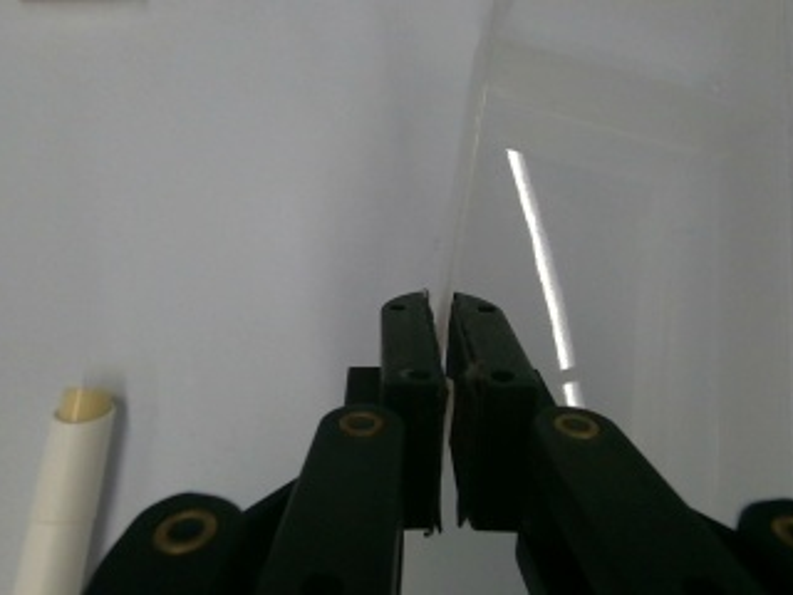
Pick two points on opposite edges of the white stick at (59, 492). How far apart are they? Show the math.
Actual size ≈ 1.3 cm
Edges: (38, 488), (97, 501)
Size in the image = √((97 − 38)² + (501 − 488)²) = 60 px
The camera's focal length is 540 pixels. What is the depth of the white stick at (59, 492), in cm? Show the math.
Depth = focal length × actual size / size in the image = 540 × 1.3 / 60 = 11.7 cm
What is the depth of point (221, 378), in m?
0.14
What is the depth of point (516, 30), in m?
0.17
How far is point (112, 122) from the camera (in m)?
0.15
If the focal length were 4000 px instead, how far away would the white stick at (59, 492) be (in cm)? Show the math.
Depth = focal length × actual size / size in the image = 4000 × 1.3 / 60 = 86.7 cm
